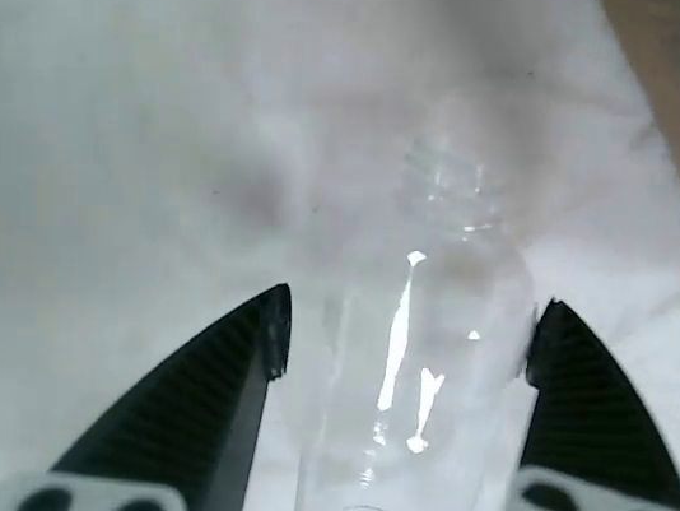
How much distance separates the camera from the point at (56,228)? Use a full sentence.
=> The image puts the point at (56,228) at a depth of 13.8cm.
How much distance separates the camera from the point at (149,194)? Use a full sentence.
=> The image puts the point at (149,194) at a depth of 13.3cm.
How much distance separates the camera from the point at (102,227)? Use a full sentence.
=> The image puts the point at (102,227) at a depth of 13.7cm.
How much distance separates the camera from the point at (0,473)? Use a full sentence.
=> The image puts the point at (0,473) at a depth of 17.2cm.
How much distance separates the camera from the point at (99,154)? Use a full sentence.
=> The image puts the point at (99,154) at a depth of 13.0cm.
